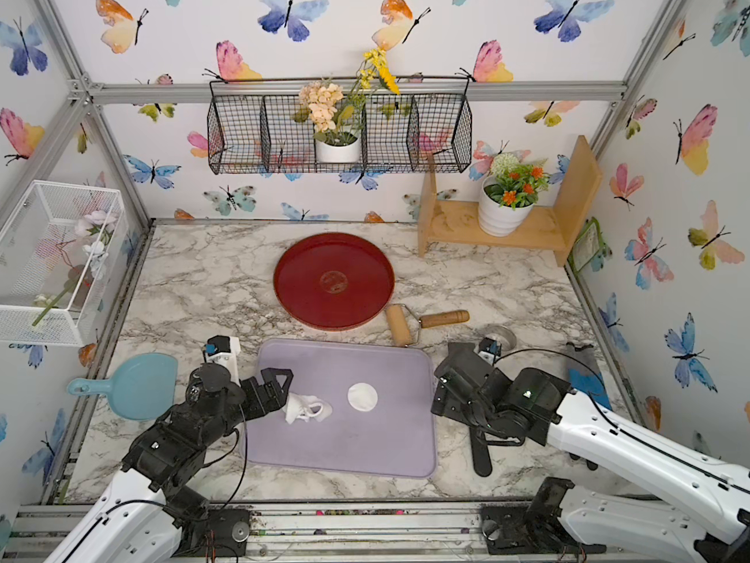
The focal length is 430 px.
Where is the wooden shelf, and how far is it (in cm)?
(457, 224), 113.0 cm
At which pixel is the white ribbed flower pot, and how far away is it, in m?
(495, 220), 1.059 m
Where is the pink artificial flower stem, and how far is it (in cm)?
(96, 254), 71.7 cm
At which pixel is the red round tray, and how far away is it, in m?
(332, 280), 1.105 m
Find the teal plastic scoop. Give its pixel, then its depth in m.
(138, 387), 0.921 m
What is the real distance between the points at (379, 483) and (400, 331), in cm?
31.9
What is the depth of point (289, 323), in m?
1.028
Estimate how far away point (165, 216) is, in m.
1.269
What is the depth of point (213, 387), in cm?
59.5
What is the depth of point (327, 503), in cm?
79.4
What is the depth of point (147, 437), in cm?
57.5
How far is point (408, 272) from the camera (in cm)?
112.8
